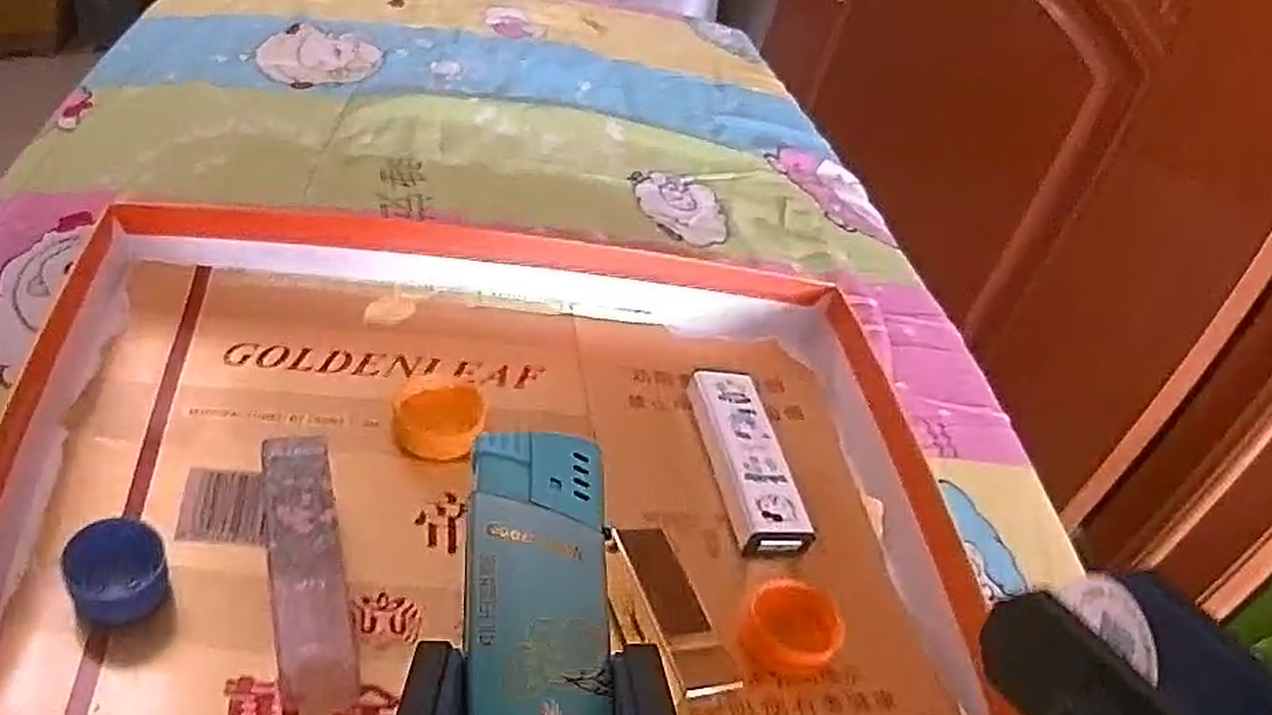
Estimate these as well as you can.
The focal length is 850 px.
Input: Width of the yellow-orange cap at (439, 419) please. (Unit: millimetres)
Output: approx. 30 mm
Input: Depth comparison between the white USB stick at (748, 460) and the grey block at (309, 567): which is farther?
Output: the white USB stick
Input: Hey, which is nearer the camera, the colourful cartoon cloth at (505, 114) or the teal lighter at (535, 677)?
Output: the teal lighter
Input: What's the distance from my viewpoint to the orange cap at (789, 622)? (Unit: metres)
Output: approx. 0.24 m
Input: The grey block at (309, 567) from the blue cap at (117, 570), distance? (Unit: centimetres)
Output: approx. 5 cm
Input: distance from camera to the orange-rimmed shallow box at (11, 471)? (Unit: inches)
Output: approx. 8 in
